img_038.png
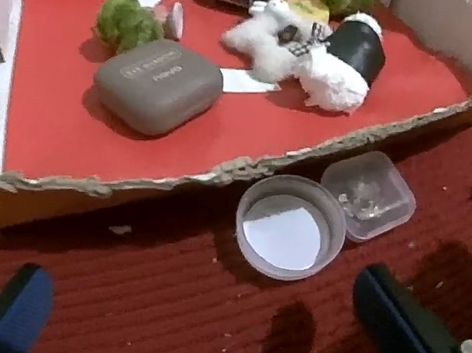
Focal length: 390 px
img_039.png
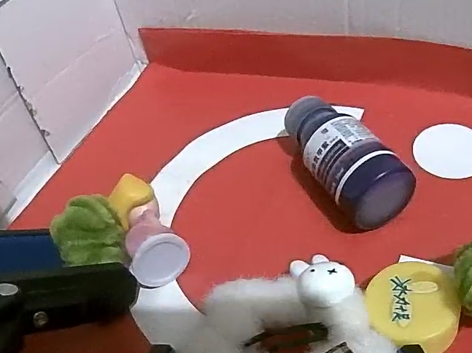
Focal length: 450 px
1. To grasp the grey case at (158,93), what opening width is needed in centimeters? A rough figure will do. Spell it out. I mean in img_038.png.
Five centimetres.
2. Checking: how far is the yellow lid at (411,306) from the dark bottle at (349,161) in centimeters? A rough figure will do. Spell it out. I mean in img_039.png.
Five centimetres.
